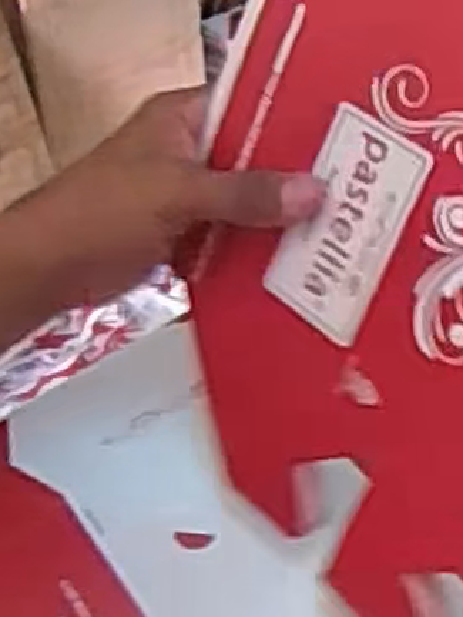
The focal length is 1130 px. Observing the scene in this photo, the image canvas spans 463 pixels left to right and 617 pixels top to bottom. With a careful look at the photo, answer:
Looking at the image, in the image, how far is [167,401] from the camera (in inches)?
22.74

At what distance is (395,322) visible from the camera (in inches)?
17.46

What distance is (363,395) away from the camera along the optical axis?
0.457 meters

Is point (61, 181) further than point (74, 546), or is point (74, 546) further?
point (74, 546)

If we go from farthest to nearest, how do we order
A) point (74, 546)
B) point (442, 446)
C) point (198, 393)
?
point (198, 393) > point (74, 546) > point (442, 446)

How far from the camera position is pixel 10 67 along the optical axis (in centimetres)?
153.5

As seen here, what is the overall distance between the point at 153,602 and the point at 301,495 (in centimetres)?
7.7

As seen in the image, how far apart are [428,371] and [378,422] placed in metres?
0.033

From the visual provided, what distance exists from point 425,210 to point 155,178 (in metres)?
0.114

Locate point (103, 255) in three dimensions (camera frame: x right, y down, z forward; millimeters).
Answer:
(-54, -23, 482)

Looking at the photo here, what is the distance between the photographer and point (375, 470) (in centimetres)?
45.7

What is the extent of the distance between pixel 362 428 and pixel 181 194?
0.118 meters

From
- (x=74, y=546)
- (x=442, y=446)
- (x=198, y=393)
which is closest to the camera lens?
(x=442, y=446)

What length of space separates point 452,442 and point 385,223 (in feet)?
0.281

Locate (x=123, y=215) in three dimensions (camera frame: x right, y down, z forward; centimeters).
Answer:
(-4.5, -3.9, 46.9)

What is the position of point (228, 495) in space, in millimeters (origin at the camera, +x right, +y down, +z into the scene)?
(-1, 84, 535)

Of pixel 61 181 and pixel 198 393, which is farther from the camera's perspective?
pixel 198 393

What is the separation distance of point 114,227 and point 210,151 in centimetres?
5.2

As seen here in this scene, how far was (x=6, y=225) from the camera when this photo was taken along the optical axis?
1.572 ft

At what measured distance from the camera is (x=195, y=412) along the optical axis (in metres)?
0.572

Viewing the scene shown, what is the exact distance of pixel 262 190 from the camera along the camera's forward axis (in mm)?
457

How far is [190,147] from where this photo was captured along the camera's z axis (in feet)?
1.580

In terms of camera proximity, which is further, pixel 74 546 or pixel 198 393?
pixel 198 393
